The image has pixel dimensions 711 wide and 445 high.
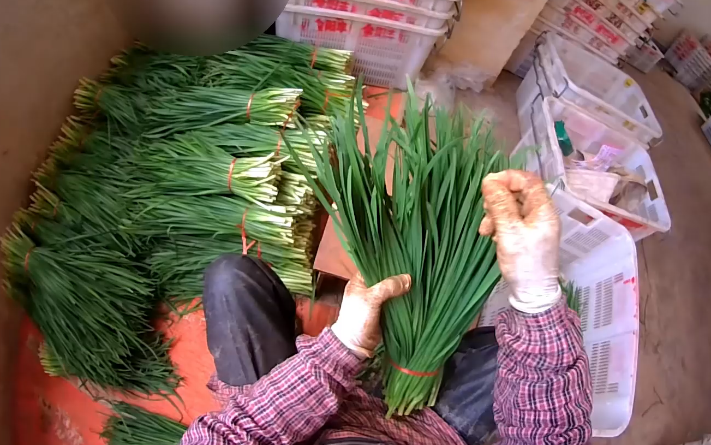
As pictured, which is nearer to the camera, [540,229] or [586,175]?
[540,229]

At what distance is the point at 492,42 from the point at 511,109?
16.55 inches

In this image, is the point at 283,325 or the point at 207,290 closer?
the point at 207,290

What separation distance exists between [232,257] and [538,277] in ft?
1.454

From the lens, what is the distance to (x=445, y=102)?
1.406 meters

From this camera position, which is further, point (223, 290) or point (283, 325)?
point (283, 325)

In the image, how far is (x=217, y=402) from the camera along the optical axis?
46.5 cm

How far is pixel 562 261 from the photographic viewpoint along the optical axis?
1.099 meters

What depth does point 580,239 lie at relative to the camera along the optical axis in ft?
3.132

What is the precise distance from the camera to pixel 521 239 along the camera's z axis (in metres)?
0.265

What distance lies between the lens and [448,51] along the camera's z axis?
1326 mm

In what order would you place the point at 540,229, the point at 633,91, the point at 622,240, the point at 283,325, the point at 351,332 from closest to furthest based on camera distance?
the point at 540,229, the point at 351,332, the point at 283,325, the point at 622,240, the point at 633,91

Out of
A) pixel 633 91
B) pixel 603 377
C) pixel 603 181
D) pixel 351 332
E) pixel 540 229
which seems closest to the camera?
pixel 540 229

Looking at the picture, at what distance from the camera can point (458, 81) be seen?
1414 mm

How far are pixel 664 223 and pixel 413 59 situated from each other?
123.7 cm

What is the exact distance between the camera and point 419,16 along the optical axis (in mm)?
989

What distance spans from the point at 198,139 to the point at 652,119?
193.3cm

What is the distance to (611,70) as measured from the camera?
1.275 metres

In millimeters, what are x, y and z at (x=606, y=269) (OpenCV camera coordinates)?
(865, 187, 925)

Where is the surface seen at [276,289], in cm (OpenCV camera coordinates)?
(-13.6, 11.4, 55.6)

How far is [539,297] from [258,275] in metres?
0.412

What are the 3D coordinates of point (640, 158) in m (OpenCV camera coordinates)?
(1.313, -0.281, 1.113)

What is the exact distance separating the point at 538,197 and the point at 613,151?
3.873ft
